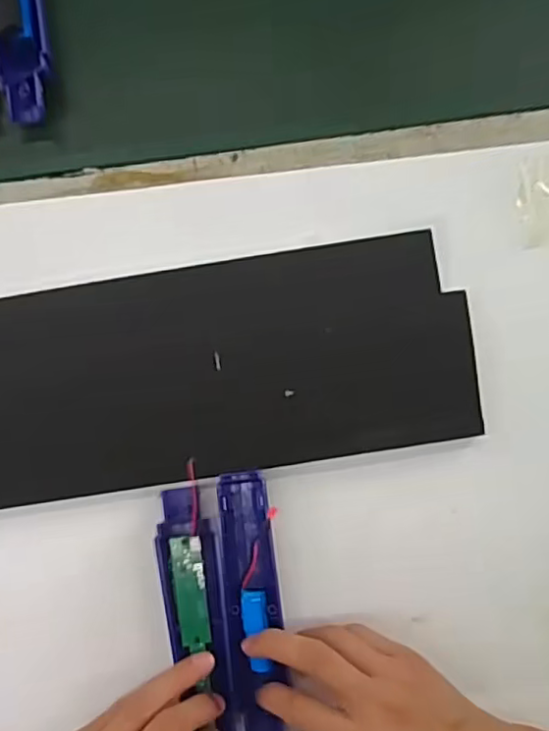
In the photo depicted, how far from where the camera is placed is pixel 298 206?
435mm

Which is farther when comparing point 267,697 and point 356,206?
point 356,206

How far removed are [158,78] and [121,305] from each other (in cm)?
19.9

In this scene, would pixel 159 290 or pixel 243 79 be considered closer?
pixel 159 290

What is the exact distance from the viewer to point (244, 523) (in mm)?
374

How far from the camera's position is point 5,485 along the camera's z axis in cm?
38.7

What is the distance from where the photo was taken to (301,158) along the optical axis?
440 millimetres

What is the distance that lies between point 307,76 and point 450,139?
137 millimetres

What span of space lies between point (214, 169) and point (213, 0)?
0.531ft

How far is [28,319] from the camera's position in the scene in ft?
1.364

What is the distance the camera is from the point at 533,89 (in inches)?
18.56

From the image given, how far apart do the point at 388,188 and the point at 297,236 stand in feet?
0.200

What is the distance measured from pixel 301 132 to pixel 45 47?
7.72 inches

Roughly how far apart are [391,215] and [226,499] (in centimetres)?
20.6

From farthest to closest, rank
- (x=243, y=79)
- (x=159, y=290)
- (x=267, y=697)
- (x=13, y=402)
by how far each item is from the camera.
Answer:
(x=243, y=79)
(x=159, y=290)
(x=13, y=402)
(x=267, y=697)

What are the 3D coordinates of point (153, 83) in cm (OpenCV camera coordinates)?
(-9.8, -20.8, 53.2)

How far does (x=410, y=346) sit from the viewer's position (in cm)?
42.9

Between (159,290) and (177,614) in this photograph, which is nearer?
(177,614)

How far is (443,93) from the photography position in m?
0.491

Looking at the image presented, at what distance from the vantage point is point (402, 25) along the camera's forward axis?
0.503m

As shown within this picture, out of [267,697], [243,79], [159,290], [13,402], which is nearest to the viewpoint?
[267,697]

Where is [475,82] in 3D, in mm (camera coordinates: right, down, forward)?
(128, -176, 481)

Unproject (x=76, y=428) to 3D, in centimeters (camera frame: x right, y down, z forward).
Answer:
(-13.9, 4.5, 41.7)
